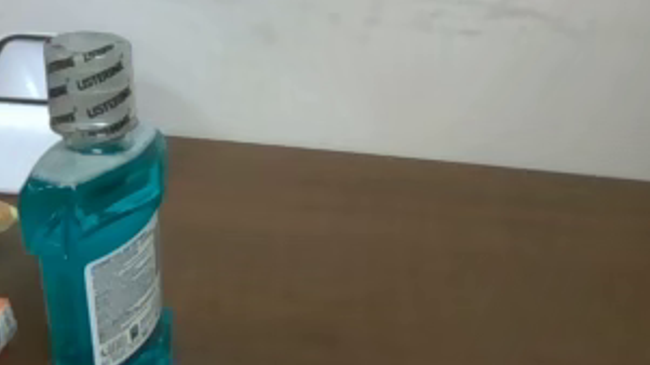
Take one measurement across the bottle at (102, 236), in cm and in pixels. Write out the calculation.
Physical span ≈ 5.4 cm
Endpoints: (25, 239), (157, 235)
Span in pixels = √((157 - 25)² + (239 - 235)²) = 132 px
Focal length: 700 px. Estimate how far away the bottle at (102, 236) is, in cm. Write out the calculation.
Distance = focal length × physical span / span in pixels = 700 × 5.4 / 132 = 28.6 cm
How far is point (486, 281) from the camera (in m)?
0.459
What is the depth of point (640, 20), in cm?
55.5
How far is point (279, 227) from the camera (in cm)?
50.5
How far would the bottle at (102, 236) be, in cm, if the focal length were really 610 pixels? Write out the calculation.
Distance = focal length × physical span / span in pixels = 610 × 5.4 / 132 = 25.0 cm
